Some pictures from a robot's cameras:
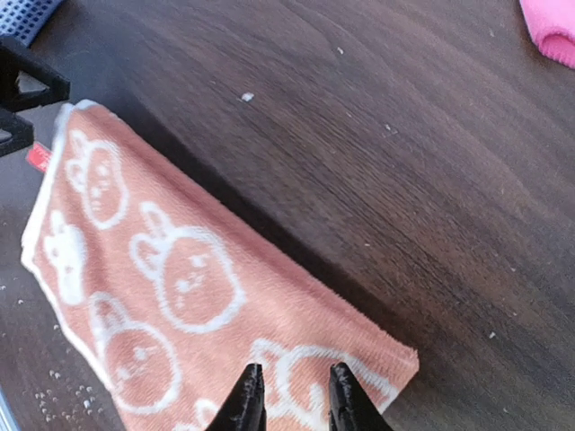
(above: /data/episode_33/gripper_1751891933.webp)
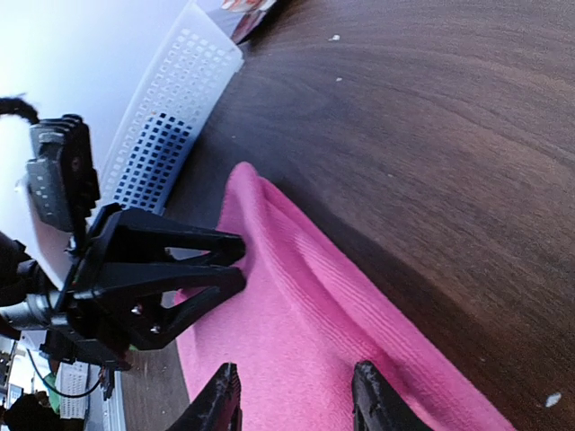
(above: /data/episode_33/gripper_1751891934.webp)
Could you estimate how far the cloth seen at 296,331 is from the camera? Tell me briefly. About 12.6 centimeters.
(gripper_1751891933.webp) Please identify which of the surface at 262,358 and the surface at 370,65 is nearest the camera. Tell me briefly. Pretty sure it's the surface at 262,358.
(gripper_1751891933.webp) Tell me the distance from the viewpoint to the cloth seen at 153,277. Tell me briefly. Around 13.2 centimeters.
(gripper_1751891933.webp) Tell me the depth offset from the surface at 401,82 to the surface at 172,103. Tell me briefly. The gap is 3.7 centimeters.
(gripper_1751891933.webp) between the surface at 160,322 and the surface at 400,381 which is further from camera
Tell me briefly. The surface at 160,322, it's more distant.
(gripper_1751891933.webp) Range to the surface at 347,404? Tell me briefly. Estimated at 6.5 centimeters.
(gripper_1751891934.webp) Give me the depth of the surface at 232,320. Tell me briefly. The surface at 232,320 sits about 16.6 centimeters away.
